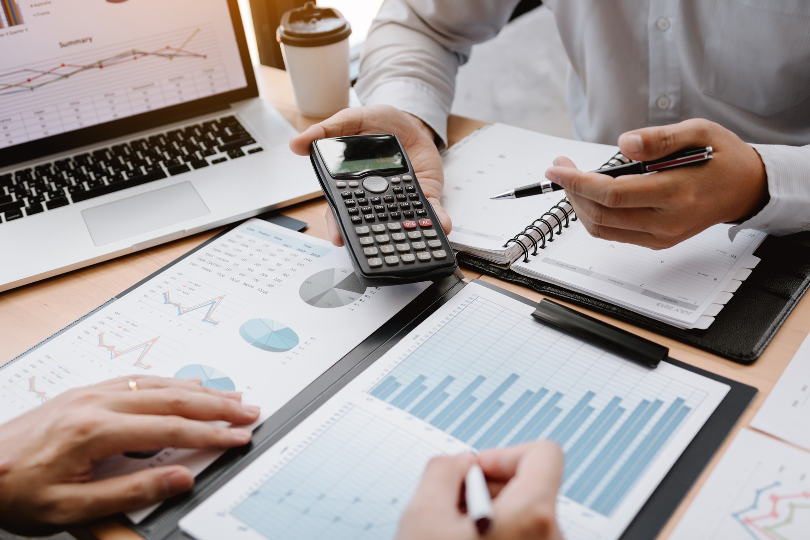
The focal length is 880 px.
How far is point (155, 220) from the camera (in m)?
0.74
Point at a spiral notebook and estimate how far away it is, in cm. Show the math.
Location: (570, 245)
Edges: (444, 168), (728, 299)
Size in the image = √((728 - 444)² + (299 - 168)²) = 313 px
Actual size ≈ 24.3 cm
Depth = focal length · actual size / size in the image = 880 · 24.3 / 313 = 68.3 cm
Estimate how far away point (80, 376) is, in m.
0.60
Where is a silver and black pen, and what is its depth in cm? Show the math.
Location: (622, 171)
Edges: (492, 197), (713, 151)
Size in the image = √((713 - 492)² + (197 - 151)²) = 226 px
Actual size ≈ 16.0 cm
Depth = focal length · actual size / size in the image = 880 · 16.0 / 226 = 62.3 cm
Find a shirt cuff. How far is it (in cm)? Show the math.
Location: (411, 103)
Edges: (359, 91), (446, 120)
Size in the image = √((446 - 359)² + (120 - 91)²) = 92 px
Actual size ≈ 8.9 cm
Depth = focal length · actual size / size in the image = 880 · 8.9 / 92 = 85.1 cm
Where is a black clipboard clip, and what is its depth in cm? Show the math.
Location: (601, 333)
Edges: (538, 309), (664, 359)
Size in the image = √((664 - 538)² + (359 - 309)²) = 136 px
Actual size ≈ 9.3 cm
Depth = focal length · actual size / size in the image = 880 · 9.3 / 136 = 60.2 cm
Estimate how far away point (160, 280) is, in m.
0.69
